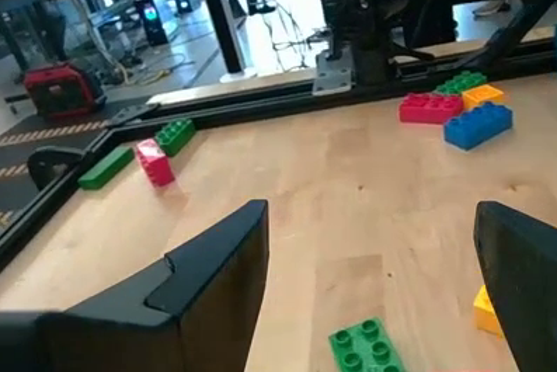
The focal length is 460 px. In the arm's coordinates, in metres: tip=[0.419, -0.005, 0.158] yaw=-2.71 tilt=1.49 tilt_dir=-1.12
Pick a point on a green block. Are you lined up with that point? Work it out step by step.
Green block: pixel (369, 360)
Spot straight below the gripper: below the picture
Error right in the picture: about -0.020 m
Error up in the picture: about 0.082 m
Picture right, in the arm's axes = (cos(yaw), sin(yaw)) = (cos(-2.71), sin(-2.71)) = (-0.908, -0.418)
Picture up, in the arm's axes = (-sin(yaw), cos(yaw)) = (0.418, -0.908)
Move = error right * picture right + error up * picture up = -0.020 * (-0.908, -0.418) + 0.082 * (0.418, -0.908) = (0.052, -0.066) m
New position = tip + move = (0.419, -0.005) + (0.052, -0.066) = (0.471, -0.071) m
Distance to move = sqrt(0.052^2 + (-0.066)^2) = 0.084 m
Lined up (within 0.02 m)? 0.084 >= 0.02, so no
